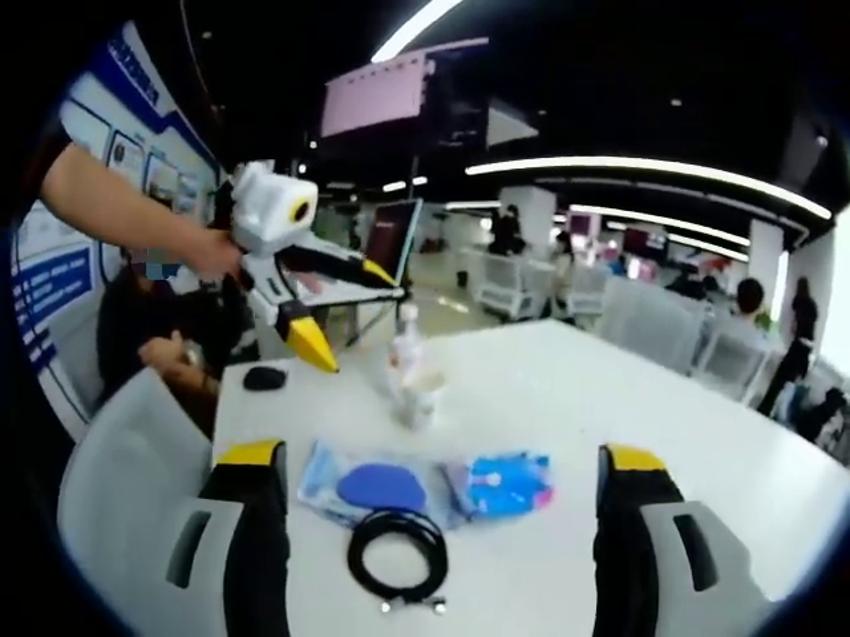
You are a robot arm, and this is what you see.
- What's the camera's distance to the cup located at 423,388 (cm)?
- about 42.9 centimeters
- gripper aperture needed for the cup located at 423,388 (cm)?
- about 5.8 centimeters
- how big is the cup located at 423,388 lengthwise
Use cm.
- about 9.8 centimeters
